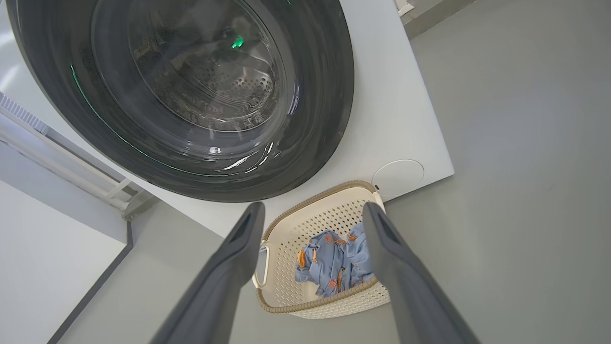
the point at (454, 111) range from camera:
63 centimetres.
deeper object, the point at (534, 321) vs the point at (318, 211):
The point at (318, 211).
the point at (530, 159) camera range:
44 centimetres.
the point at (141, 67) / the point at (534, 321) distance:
68 centimetres.
